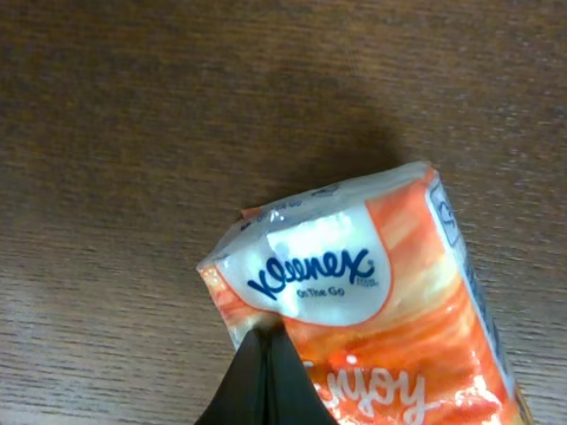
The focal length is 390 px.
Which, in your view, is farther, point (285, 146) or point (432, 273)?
point (285, 146)

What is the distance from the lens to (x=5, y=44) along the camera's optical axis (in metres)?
0.099

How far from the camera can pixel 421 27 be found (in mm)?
92

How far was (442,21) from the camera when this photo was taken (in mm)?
92

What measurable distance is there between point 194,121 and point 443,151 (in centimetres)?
6.5

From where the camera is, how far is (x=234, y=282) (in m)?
0.088

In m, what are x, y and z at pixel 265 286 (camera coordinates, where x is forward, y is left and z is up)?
(0.086, 0.004, -0.016)

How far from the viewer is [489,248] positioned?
0.337 feet

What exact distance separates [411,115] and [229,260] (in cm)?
5.7

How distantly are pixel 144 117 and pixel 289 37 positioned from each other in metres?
0.043

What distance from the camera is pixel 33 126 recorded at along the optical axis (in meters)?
0.103

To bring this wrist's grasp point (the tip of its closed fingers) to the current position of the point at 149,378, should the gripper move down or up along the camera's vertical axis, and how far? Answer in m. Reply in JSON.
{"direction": "down", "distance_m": 0.018}

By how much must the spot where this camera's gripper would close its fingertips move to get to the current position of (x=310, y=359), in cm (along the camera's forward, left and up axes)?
(-0.7, -1.0, 0.0)

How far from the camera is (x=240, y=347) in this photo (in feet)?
0.264

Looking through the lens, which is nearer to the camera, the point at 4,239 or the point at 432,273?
the point at 432,273

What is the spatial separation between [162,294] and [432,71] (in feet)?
0.309

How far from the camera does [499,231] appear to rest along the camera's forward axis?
0.334 feet

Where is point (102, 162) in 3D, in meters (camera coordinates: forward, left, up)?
(0.104, 0.050, 0.014)

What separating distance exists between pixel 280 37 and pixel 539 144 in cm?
6.9

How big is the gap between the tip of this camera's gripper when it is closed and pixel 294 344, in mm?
11

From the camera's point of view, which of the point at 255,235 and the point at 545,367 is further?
the point at 545,367

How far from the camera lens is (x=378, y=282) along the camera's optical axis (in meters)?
0.080

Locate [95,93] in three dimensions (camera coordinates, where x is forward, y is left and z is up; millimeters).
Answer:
(100, 50, 32)

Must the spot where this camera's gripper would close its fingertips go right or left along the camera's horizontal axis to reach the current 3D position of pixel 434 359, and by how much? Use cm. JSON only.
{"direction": "right", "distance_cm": 3.7}

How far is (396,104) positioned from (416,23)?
0.063 ft
